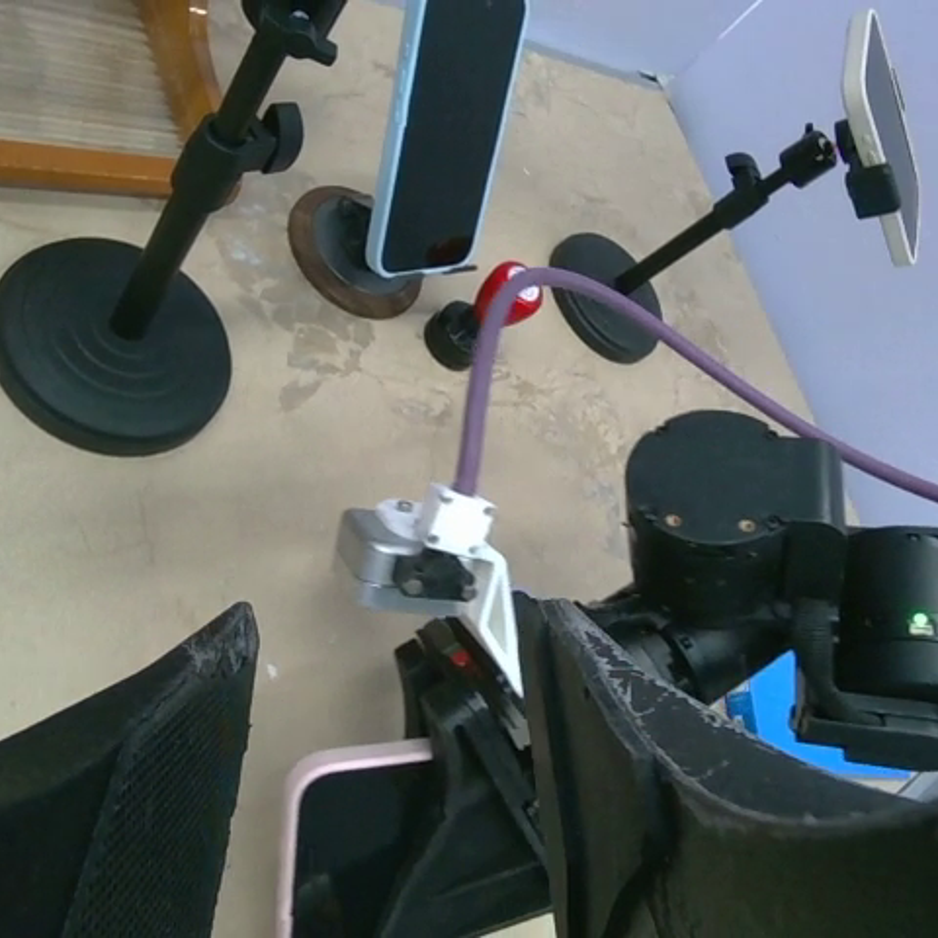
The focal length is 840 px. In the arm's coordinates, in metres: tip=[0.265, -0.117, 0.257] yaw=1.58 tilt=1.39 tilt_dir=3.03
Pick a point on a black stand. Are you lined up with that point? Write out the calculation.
Black stand: at (106, 342)
Where the gripper would land if lowered straight down: (70, 802)
Offset right in the picture: about -0.033 m, ignoring height (the point only appears right of the landing spot because of the viewpoint)
Offset up in the picture: about 0.191 m
Picture right, in the arm's axes = (cos(yaw), sin(yaw)) = (cos(1.58), sin(1.58)) = (-0.009, 1.000)
Picture up, in the arm's axes = (-sin(yaw), cos(yaw)) = (-1.000, -0.009)
Move = offset right * picture right + offset up * picture up = -0.033 * (-0.009, 1.000) + 0.191 * (-1.000, -0.009) = (-0.191, -0.035) m
New position = tip + move = (0.265, -0.117) + (-0.191, -0.035) = (0.074, -0.152) m
Length of the move = sqrt((-0.191)^2 + (-0.035)^2) = 0.194 m
Lined up (within 0.02 m)? 0.194 >= 0.02, so no
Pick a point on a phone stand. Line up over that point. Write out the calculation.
Phone stand: at (331, 210)
Where the gripper would land if lowered straight down: (70, 802)
Offset right in the picture: about 0.070 m
Offset up in the picture: about 0.345 m
Picture right, in the arm's axes = (cos(yaw), sin(yaw)) = (cos(1.58), sin(1.58)) = (-0.009, 1.000)
Picture up, in the arm's axes = (-sin(yaw), cos(yaw)) = (-1.000, -0.009)
Move = offset right * picture right + offset up * picture up = 0.070 * (-0.009, 1.000) + 0.345 * (-1.000, -0.009) = (-0.346, 0.067) m
New position = tip + move = (0.265, -0.117) + (-0.346, 0.067) = (-0.081, -0.050) m
Length of the move = sqrt((-0.346)^2 + 0.067^2) = 0.352 m
Lined up to begin with (within 0.02 m)? 0.352 >= 0.02, so no
